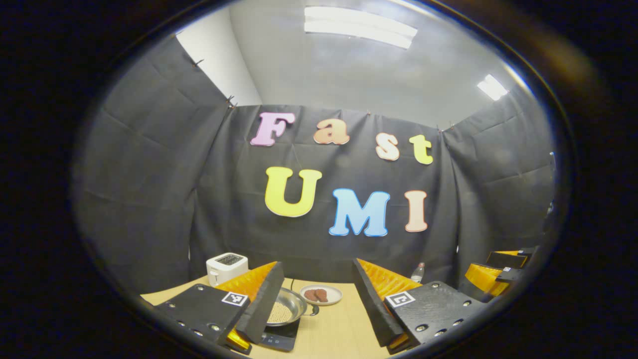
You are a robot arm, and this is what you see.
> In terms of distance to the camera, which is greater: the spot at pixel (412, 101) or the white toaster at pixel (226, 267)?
The spot at pixel (412, 101)
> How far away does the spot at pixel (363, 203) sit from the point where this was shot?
1.0 metres
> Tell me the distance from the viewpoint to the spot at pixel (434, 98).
1.7 metres
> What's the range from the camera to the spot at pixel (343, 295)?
0.6 metres
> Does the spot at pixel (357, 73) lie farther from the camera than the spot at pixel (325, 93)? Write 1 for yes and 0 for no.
0
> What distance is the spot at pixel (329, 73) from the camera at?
1.9 metres
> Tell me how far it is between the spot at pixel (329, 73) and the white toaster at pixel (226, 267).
2.8 metres
